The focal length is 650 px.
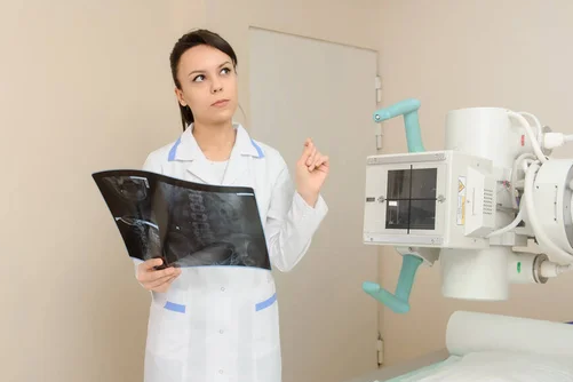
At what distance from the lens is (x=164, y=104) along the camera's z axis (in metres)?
2.30

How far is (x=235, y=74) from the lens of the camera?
1581 millimetres

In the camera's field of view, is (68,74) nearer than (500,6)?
Yes

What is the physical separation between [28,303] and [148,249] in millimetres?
818

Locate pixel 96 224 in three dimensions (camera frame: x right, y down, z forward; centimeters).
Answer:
(-62, 11, 211)

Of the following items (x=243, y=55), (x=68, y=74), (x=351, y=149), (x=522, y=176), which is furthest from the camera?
(x=351, y=149)

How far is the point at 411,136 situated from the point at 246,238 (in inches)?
15.1

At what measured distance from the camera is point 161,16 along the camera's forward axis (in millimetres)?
2310

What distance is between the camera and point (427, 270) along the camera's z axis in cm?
282

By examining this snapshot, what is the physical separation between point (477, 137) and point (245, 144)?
575 millimetres

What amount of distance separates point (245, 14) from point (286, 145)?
0.54 m

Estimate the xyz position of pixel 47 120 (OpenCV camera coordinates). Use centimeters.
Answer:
(-74, -22, 200)

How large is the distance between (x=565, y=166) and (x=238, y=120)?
142 centimetres

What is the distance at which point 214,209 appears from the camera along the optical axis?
127 cm

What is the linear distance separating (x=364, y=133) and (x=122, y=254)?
132 centimetres

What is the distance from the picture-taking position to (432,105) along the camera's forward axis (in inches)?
111

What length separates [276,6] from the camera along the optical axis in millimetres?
2566

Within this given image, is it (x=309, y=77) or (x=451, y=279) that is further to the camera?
(x=309, y=77)

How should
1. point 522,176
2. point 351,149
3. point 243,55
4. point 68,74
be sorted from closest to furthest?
point 522,176
point 68,74
point 243,55
point 351,149

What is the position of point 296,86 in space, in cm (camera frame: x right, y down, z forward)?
(4, -43, 267)

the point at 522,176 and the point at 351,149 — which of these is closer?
the point at 522,176

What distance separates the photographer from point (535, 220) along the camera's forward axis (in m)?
1.16

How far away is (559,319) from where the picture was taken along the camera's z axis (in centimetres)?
241
